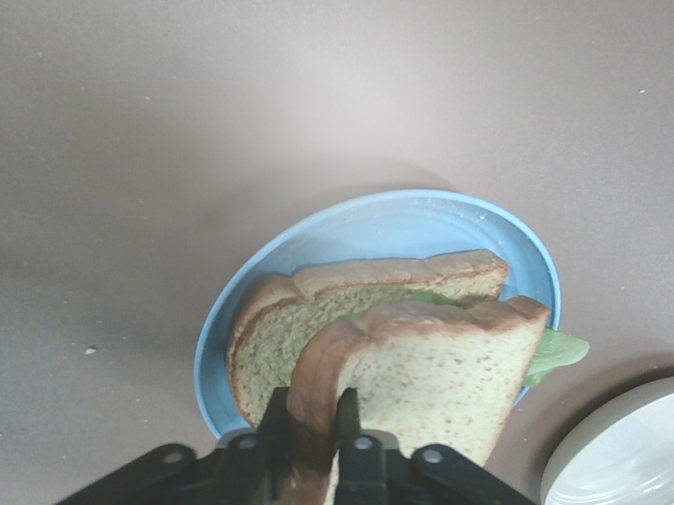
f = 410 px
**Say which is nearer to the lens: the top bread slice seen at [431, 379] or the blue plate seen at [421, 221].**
The top bread slice

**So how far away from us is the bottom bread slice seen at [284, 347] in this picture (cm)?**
20.1 cm

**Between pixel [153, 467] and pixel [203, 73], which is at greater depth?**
Pixel [203, 73]

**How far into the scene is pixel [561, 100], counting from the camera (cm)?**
19.5 cm

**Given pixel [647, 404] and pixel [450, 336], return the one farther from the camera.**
Pixel [647, 404]

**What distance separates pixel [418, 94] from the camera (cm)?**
17.9 cm

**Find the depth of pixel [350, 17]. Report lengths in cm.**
15.9 cm

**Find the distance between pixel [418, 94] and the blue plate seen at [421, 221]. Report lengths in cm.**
5.9 cm

